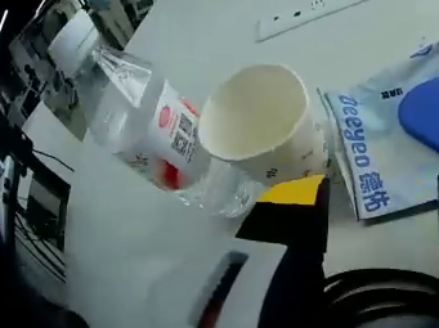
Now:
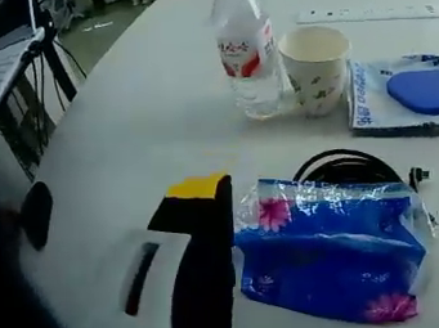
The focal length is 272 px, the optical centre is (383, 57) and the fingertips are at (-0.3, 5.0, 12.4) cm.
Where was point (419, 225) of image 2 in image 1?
out of view
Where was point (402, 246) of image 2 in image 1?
out of view
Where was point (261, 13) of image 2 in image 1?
[144, 97]
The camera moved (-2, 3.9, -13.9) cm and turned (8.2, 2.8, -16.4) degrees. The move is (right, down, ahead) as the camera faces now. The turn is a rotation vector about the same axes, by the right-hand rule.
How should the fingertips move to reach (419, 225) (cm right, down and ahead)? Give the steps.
Match in image 1: out of view, so can't triangulate
Depth by eye ≈ 15.7 cm
Right of the camera ≈ 2.4 cm
Down from the camera ≈ 11.3 cm
From the fingertips = (right, down, depth) - fingertips = (2.4, 11.3, 15.7) - (-0.3, 5.0, 12.4) = (2.7, 6.3, 3.3) cm
Between the fingers? no
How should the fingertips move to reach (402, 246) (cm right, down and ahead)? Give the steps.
Match in image 1: out of view, so can't triangulate
Depth by eye ≈ 14.0 cm
Right of the camera ≈ 1.2 cm
Down from the camera ≈ 11.8 cm
From the fingertips = (right, down, depth) - fingertips = (1.2, 11.8, 14.0) - (-0.3, 5.0, 12.4) = (1.5, 6.8, 1.6) cm
Between the fingers? no
